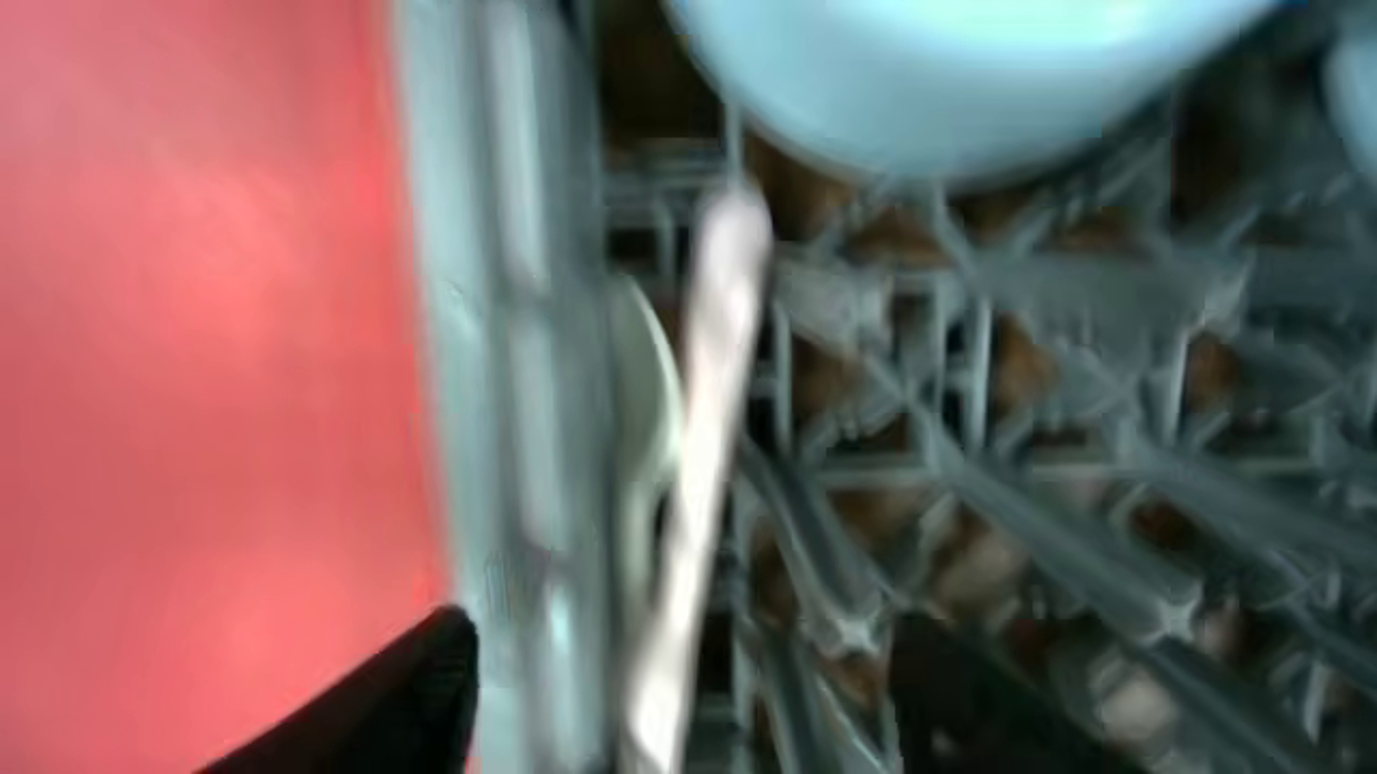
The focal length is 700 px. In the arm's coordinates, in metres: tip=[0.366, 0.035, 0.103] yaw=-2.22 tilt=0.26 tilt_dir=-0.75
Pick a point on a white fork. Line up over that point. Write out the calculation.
White fork: pixel (706, 342)
Where the gripper would land: (675, 480)
Offset right in the image ≈ 0.007 m
Offset up in the image ≈ 0.033 m
Image right, in the arm's axes = (cos(yaw), sin(yaw)) = (cos(-2.22), sin(-2.22)) = (-0.605, -0.797)
Image up, in the arm's axes = (-sin(yaw), cos(yaw)) = (0.797, -0.605)
Move = offset right × image right + offset up × image up = 0.007 × (-0.605, -0.797) + 0.033 × (0.797, -0.605) = (0.022, -0.026) m
New position = tip + move = (0.366, 0.035) + (0.022, -0.026) = (0.388, 0.009) m
Distance to move = √(0.022² + (-0.026)²) = 0.034 m
Lined up before the move (within 0.02 m)? 0.034 ≥ 0.02, so no
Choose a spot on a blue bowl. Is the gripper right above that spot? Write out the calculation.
Blue bowl: pixel (945, 63)
Where the gripper would land: (675, 480)
Offset right in the image ≈ 0.040 m
Offset up in the image ≈ 0.080 m
Image right, in the arm's axes = (cos(yaw), sin(yaw)) = (cos(-2.22), sin(-2.22)) = (-0.605, -0.797)
Image up, in the arm's axes = (-sin(yaw), cos(yaw)) = (0.797, -0.605)
Move = offset right × image right + offset up × image up = 0.040 × (-0.605, -0.797) + 0.080 × (0.797, -0.605) = (0.040, -0.080) m
New position = tip + move = (0.366, 0.035) + (0.040, -0.080) = (0.406, -0.045) m
Distance to move = √(0.040² + (-0.080)²) = 0.089 m
Lined up (within 0.02 m)? 0.089 ≥ 0.02, so no
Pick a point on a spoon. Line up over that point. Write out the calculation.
Spoon: pixel (642, 398)
Where the gripper would land: (675, 480)
Offset right in the image ≈ -0.008 m
Offset up in the image ≈ 0.019 m
Image right, in the arm's axes = (cos(yaw), sin(yaw)) = (cos(-2.22), sin(-2.22)) = (-0.605, -0.797)
Image up, in the arm's axes = (-sin(yaw), cos(yaw)) = (0.797, -0.605)
Move = offset right × image right + offset up × image up = -0.008 × (-0.605, -0.797) + 0.019 × (0.797, -0.605) = (0.020, -0.005) m
New position = tip + move = (0.366, 0.035) + (0.020, -0.005) = (0.386, 0.030) m
Distance to move = √(0.020² + (-0.005)²) = 0.021 m
Lined up before the move (within 0.02 m)? 0.021 ≥ 0.02, so no
